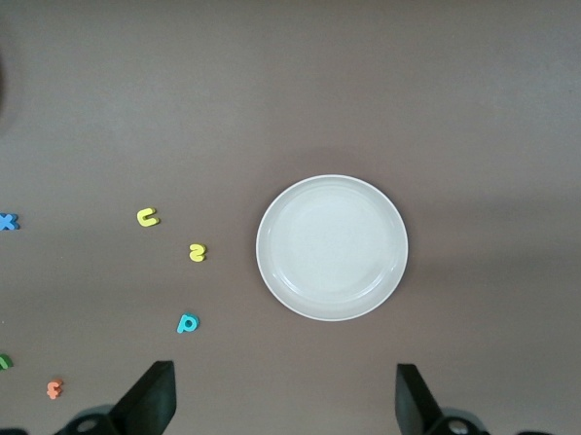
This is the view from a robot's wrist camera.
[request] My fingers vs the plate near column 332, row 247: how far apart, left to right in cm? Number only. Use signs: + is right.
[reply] +3.9
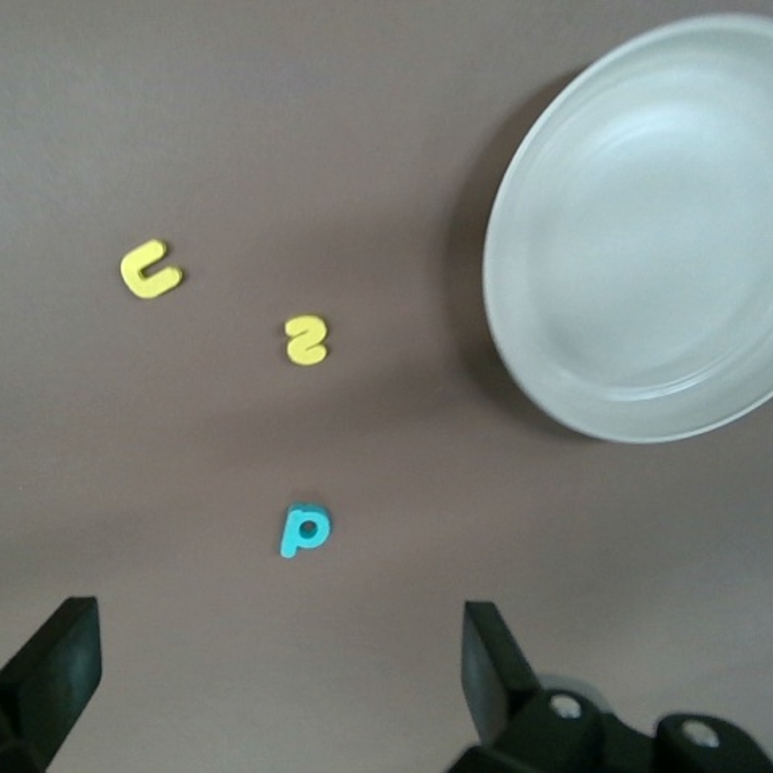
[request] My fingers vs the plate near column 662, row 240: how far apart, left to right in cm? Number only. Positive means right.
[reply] +18.3
